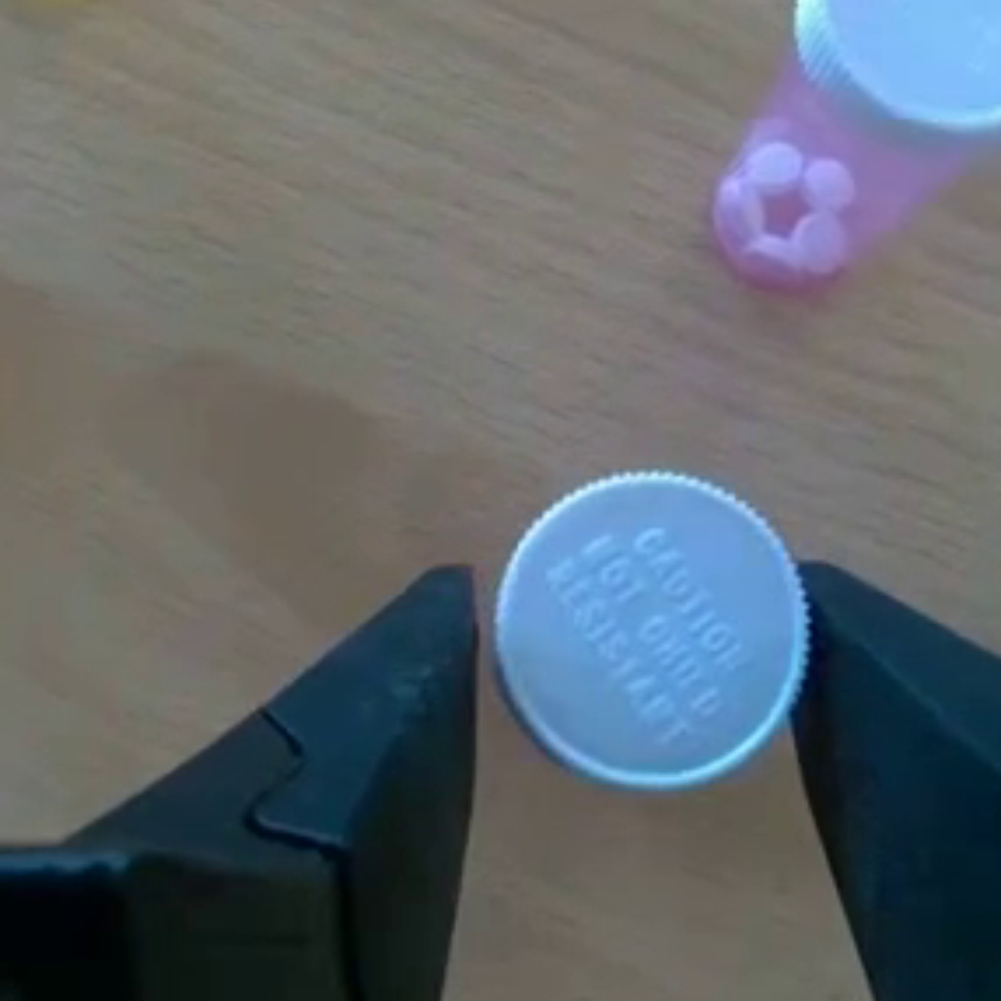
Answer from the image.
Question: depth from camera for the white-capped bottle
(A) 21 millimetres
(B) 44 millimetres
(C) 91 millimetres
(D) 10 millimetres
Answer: (C) 91 millimetres

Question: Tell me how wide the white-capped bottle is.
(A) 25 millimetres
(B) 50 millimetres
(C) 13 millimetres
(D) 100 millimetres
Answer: (A) 25 millimetres

